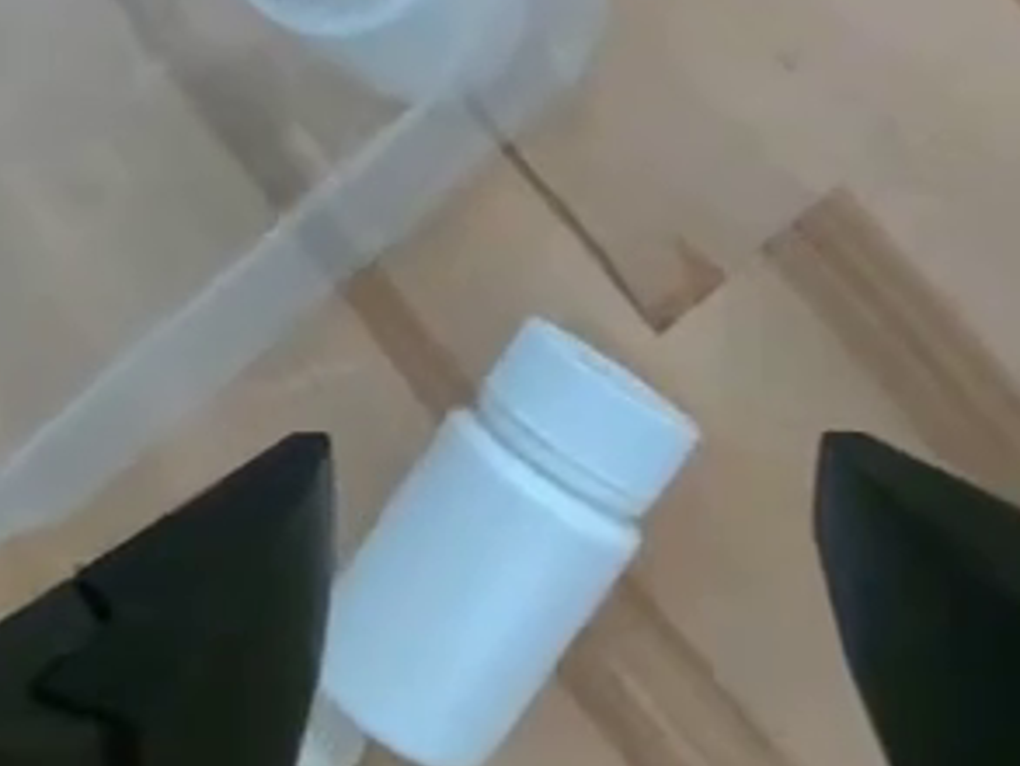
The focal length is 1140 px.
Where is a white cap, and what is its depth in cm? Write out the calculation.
Position in the image: (576, 412)
Opposite edges: (499, 359), (669, 480)
Size in pixels = sqrt((669 - 499)^2 + (480 - 359)^2) = 209 px
Physical size: about 3.4 cm
Distance from the camera = focal length * physical size / size in pixels = 1140 * 3.4 / 209 = 18.5 cm
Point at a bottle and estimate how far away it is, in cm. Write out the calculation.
Position in the image: (482, 572)
Opposite edges: (400, 485), (589, 616)
Size in pixels = sqrt((589 - 400)^2 + (616 - 485)^2) = 230 px
Physical size: about 3.8 cm
Distance from the camera = focal length * physical size / size in pixels = 1140 * 3.8 / 230 = 18.8 cm
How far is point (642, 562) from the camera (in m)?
0.213
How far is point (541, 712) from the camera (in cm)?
21.6
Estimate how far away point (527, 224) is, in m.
0.222
